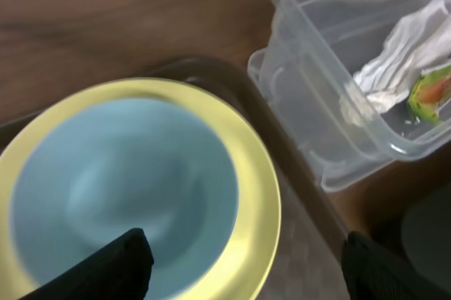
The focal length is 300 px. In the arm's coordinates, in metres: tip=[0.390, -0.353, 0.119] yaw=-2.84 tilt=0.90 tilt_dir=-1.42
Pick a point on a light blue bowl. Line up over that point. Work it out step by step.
Light blue bowl: at (130, 168)
Where the gripper would land: (217, 257)
Gap right in the image ≈ -0.062 m
Gap up in the image ≈ 0.059 m
Image right, in the arm's axes = (cos(yaw), sin(yaw)) = (cos(-2.84), sin(-2.84)) = (-0.955, -0.297)
Image up, in the arm's axes = (-sin(yaw), cos(yaw)) = (0.297, -0.955)
Move = gap right × image right + gap up × image up = -0.062 × (-0.955, -0.297) + 0.059 × (0.297, -0.955) = (0.077, -0.038) m
Goal = tip + move = (0.390, -0.353) + (0.077, -0.038) = (0.467, -0.391) m
Length of the move = √(0.077² + (-0.038)²) = 0.086 m
Lined up before the move (within 0.02 m)? 0.086 ≥ 0.02, so no
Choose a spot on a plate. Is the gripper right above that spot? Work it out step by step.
Plate: at (230, 282)
Where the gripper would land: (217, 257)
Gap right in the image ≈ 0.012 m
Gap up in the image ≈ -0.014 m
Image right, in the arm's axes = (cos(yaw), sin(yaw)) = (cos(-2.84), sin(-2.84)) = (-0.955, -0.297)
Image up, in the arm's axes = (-sin(yaw), cos(yaw)) = (0.297, -0.955)
Move = gap right × image right + gap up × image up = 0.012 × (-0.955, -0.297) + (-0.014) × (0.297, -0.955) = (-0.016, 0.010) m
Goal = tip + move = (0.390, -0.353) + (-0.016, 0.010) = (0.374, -0.343) m
Length of the move = √((-0.016)² + 0.010²) = 0.019 m
Lined up (within 0.02 m)? 0.019 < 0.02, so yes
